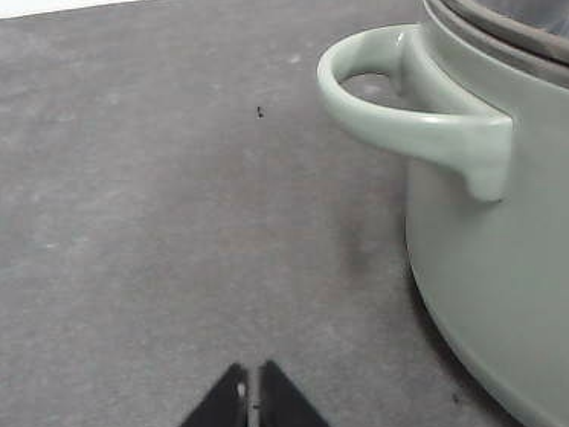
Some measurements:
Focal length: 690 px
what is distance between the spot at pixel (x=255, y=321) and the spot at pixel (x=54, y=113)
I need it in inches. around 11.6 inches
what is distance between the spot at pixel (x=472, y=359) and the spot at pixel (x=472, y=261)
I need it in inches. around 1.8 inches
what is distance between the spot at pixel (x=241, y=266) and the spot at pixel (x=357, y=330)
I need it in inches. around 2.9 inches
